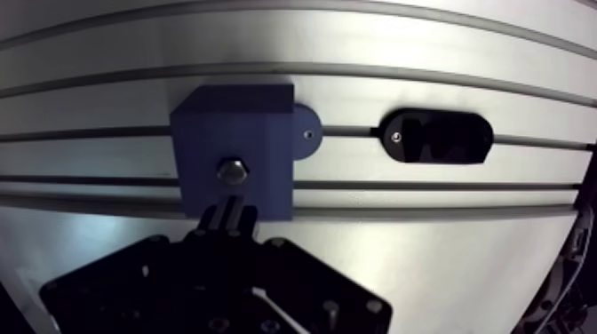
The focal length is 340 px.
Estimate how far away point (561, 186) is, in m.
0.30
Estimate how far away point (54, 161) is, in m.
0.28
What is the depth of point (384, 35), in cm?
23.2
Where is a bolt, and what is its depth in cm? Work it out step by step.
Location: (233, 170)
Opposite edges: (219, 164), (246, 178)
Size in the image = √((246 − 219)² + (178 − 164)²) = 30 px
Real size ≈ 1.8 cm
Depth = focal length × real size ÷ size in the image = 340 × 1.8 ÷ 30 = 20.4 cm
